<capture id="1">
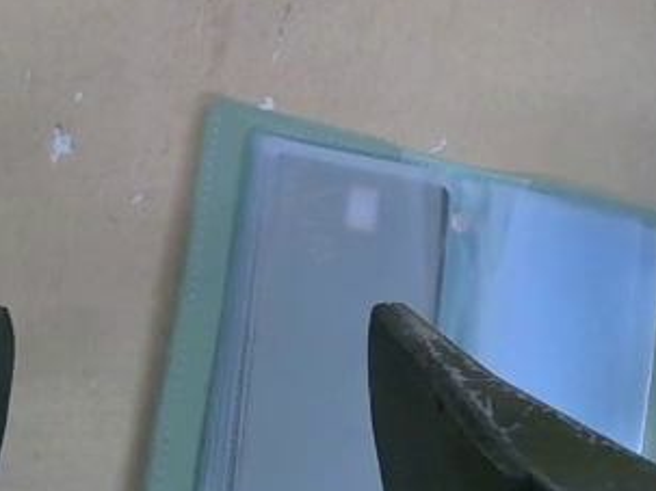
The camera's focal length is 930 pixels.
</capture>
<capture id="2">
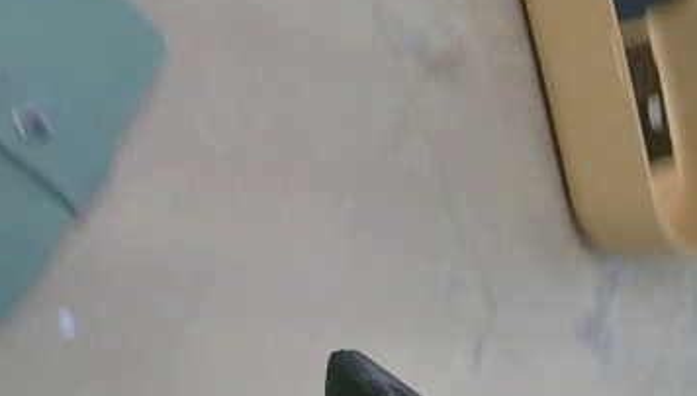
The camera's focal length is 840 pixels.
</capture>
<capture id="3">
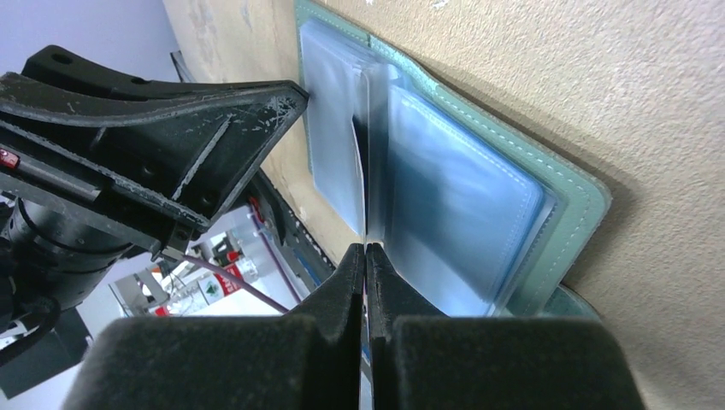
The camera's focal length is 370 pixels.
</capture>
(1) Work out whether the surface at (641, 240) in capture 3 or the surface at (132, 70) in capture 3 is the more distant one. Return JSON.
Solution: {"estimate": "surface at (132, 70) in capture 3"}
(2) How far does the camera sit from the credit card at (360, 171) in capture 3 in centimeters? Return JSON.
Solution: {"estimate_cm": 15.6}
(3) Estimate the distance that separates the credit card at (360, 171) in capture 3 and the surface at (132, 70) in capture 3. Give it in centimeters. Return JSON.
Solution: {"estimate_cm": 60.1}
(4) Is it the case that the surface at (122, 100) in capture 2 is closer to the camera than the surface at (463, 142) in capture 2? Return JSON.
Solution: {"estimate": true}
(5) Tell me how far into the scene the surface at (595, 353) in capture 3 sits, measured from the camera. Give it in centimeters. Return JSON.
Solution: {"estimate_cm": 3.2}
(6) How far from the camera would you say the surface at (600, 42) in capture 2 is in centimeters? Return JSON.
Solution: {"estimate_cm": 38.0}
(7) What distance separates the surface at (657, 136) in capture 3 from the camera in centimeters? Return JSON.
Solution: {"estimate_cm": 7.4}
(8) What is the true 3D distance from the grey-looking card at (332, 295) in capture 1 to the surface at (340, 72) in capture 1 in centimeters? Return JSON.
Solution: {"estimate_cm": 6.2}
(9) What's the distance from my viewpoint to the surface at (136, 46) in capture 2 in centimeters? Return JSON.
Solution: {"estimate_cm": 25.3}
